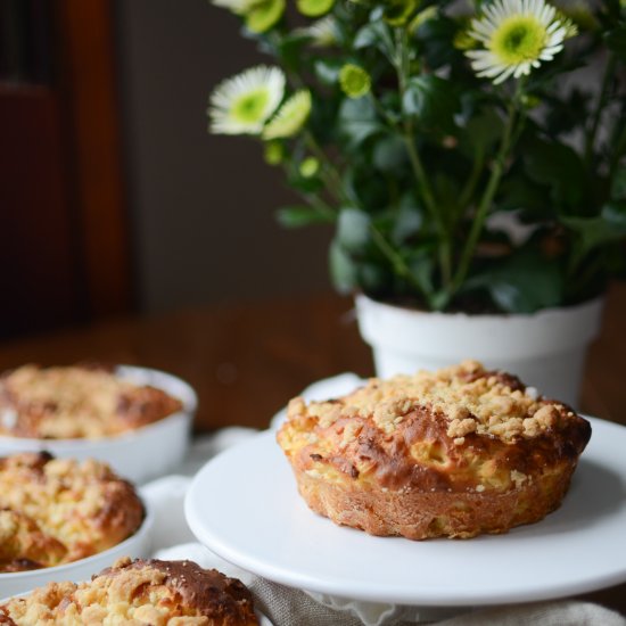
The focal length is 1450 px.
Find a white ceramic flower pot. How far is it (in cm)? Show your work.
Location: (484, 343)
Edges: (361, 334), (586, 349)
Span in pixels = sqrt((586 - 361)**2 + (349 - 334)**2) = 225 px
Real span ~ 11.5 cm
Distance from the camera = focal length * real span / span in pixels = 1450 * 11.5 / 225 = 74.1 cm
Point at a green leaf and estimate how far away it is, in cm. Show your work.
Location: (522, 282)
Edges: (467, 283), (562, 282)
Span in pixels = sqrt((562 - 467)**2 + (283 - 282)**2) = 95 px
Real span ~ 4.9 cm
Distance from the camera = focal length * real span / span in pixels = 1450 * 4.9 / 95 = 74.8 cm
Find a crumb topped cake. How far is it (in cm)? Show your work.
Location: (435, 454)
Edges: (287, 456), (585, 445)
Span in pixels = sqrt((585 - 287)**2 + (456 - 445)**2) = 298 px
Real span ~ 12.1 cm
Distance from the camera = focal length * real span / span in pixels = 1450 * 12.1 / 298 = 58.9 cm
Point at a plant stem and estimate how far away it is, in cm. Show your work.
Location: (419, 165)
Edges: (396, 31), (446, 286)
Span in pixels = sqrt((446 - 396)**2 + (286 - 31)**2) = 260 px
Real span ~ 13.1 cm
Distance from the camera = focal length * real span / span in pixels = 1450 * 13.1 / 260 = 73.1 cm
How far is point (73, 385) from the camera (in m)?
0.839
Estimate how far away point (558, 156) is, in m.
0.711
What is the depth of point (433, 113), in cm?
67.4
